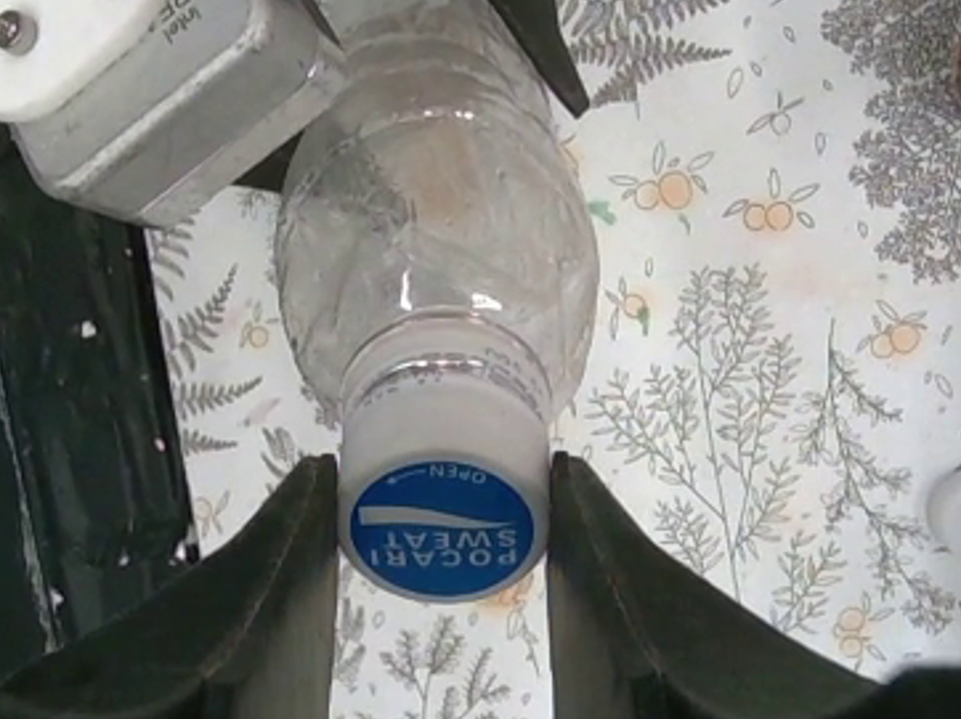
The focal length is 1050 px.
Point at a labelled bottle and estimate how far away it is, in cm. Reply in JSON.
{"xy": [436, 248], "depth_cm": 16.2}
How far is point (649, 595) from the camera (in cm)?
9.3
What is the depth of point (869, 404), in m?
0.368
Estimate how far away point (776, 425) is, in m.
0.373
